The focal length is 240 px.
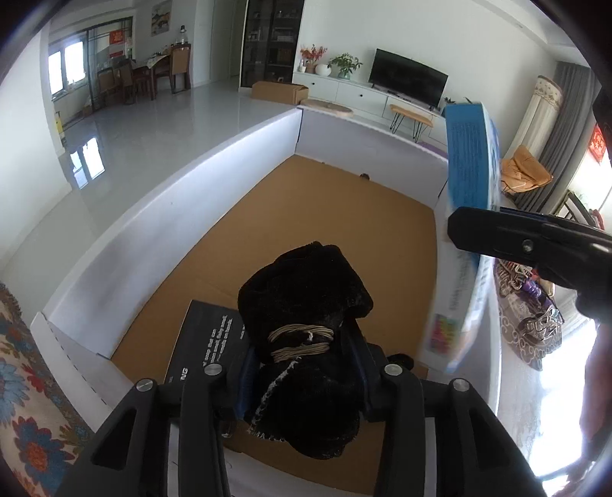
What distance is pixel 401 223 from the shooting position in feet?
1.14

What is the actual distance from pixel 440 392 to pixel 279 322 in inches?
2.93

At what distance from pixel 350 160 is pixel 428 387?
15.72 inches

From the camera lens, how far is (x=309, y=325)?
3.99 inches

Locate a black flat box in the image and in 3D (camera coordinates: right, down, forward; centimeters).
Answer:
(209, 340), at (-7.8, 6.5, 18.3)

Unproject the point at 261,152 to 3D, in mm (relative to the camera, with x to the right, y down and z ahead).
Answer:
(-55, -162, 312)

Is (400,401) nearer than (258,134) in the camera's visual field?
Yes

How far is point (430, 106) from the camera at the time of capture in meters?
2.00

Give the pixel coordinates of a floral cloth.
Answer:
[27,382]

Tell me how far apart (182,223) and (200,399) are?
204mm

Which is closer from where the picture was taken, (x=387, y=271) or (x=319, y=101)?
(x=387, y=271)

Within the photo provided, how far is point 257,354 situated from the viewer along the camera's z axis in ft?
0.34

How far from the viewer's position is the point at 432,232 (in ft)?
1.14

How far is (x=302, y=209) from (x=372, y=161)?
16.8cm

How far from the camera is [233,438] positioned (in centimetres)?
15.3

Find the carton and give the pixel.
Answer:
[469,168]

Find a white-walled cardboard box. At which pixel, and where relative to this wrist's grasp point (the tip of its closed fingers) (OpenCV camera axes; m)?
(153, 229), offset (-0.135, -0.067, 0.055)

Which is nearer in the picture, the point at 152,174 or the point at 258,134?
the point at 258,134

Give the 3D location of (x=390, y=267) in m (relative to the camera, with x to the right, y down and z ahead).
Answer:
(0.116, 0.004, 0.288)

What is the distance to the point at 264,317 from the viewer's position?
0.340 feet

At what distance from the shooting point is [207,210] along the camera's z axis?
0.26 m
